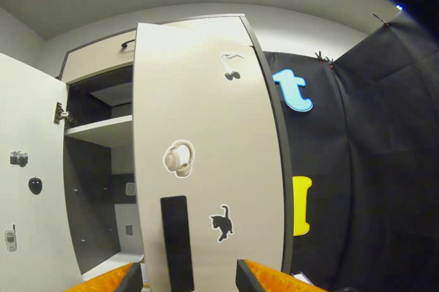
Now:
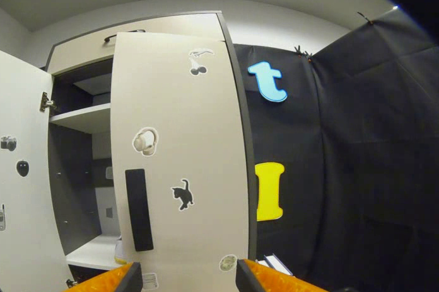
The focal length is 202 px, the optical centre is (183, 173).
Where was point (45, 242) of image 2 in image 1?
[60, 262]
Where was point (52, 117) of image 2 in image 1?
[68, 130]
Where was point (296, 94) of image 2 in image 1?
[321, 102]
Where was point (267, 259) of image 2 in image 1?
[294, 279]
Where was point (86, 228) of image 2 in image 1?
[104, 246]
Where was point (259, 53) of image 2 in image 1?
[281, 60]
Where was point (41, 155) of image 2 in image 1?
[56, 172]
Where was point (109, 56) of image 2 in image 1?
[128, 63]
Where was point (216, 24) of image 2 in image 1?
[241, 28]
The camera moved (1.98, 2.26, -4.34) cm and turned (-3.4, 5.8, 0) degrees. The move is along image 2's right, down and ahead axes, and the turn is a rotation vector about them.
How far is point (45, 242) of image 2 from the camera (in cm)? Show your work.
Match in image 1: (60, 262)
Lens distortion: too large to triangulate
Estimated depth ≈ 39.3 cm
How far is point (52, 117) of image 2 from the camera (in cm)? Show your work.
Match in image 1: (68, 130)
Lens distortion: too large to triangulate
Estimated depth ≈ 46.2 cm
